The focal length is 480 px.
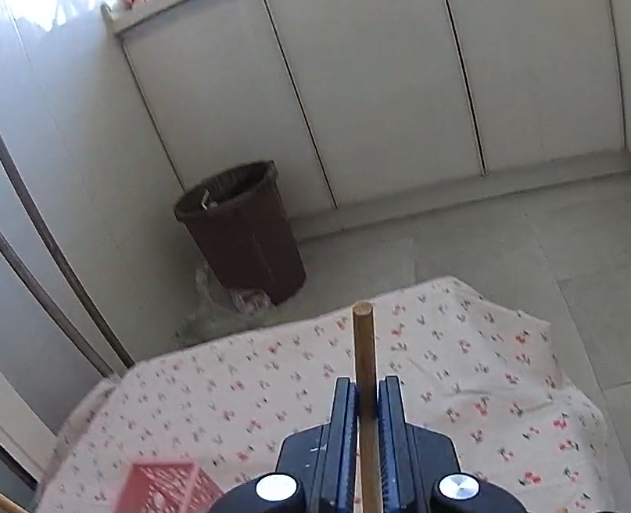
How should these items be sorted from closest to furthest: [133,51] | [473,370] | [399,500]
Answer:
[399,500], [473,370], [133,51]

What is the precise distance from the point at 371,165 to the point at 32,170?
2.670 ft

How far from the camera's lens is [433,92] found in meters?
1.098

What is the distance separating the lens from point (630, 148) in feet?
3.429

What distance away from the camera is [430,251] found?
1.154 m

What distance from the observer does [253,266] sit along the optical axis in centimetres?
110.3

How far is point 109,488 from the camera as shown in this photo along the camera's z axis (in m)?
0.480

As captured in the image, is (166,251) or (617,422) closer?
(617,422)

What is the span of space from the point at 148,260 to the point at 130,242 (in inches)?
2.78

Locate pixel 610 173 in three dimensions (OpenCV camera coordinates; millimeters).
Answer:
(799, -238, 1129)

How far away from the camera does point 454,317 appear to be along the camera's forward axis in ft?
1.698

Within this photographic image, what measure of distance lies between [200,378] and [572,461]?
442mm

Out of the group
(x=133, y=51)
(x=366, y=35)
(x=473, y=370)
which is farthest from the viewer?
(x=133, y=51)

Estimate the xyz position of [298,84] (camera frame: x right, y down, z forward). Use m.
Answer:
(-0.048, -0.423, 1.134)

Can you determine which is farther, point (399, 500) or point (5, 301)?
point (5, 301)

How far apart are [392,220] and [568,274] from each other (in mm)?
538

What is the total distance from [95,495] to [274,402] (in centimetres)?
25.2

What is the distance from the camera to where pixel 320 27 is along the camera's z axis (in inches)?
41.36

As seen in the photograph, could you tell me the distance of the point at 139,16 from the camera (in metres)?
1.068

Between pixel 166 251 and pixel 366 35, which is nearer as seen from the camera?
pixel 366 35

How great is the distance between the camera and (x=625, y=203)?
1.026m

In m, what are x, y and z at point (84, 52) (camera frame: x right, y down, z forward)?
(-0.563, -0.485, 0.985)

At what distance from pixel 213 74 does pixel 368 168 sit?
0.472 m
